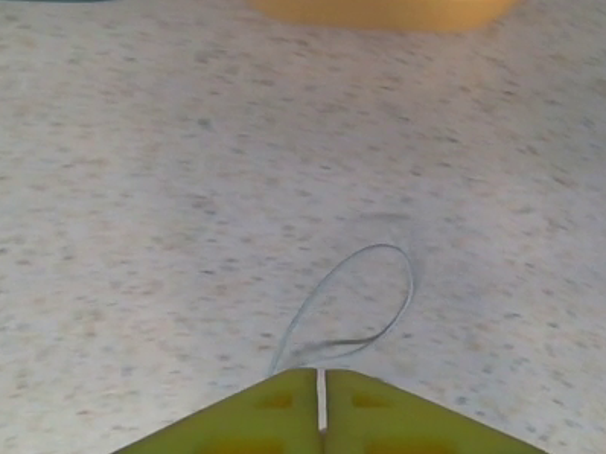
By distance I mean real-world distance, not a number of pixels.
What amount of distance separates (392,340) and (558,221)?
8.9 centimetres

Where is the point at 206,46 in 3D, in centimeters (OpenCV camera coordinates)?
(-4.6, -8.5, 27.7)

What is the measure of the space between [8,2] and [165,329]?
0.178m

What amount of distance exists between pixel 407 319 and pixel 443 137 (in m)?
0.082

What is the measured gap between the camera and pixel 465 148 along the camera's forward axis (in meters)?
0.264

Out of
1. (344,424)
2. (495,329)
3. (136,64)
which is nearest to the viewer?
(344,424)

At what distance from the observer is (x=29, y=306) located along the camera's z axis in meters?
0.274

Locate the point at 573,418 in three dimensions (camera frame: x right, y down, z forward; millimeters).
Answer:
(113, 80, 252)

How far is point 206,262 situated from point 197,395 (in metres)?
0.057

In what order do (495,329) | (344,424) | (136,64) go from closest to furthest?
(344,424), (495,329), (136,64)

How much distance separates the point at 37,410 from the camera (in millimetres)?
270

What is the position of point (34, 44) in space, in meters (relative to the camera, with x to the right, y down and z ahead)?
(-0.130, -0.088, 0.284)

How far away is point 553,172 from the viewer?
0.855 feet

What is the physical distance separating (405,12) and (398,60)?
42 mm

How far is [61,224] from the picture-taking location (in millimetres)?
276

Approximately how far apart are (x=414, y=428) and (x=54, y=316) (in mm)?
235

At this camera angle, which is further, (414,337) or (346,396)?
(414,337)

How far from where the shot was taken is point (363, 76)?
271mm

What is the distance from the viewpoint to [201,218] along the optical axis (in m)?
0.271

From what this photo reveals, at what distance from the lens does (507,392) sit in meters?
0.255

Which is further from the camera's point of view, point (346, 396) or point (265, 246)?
point (265, 246)

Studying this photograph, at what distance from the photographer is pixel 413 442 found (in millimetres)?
74
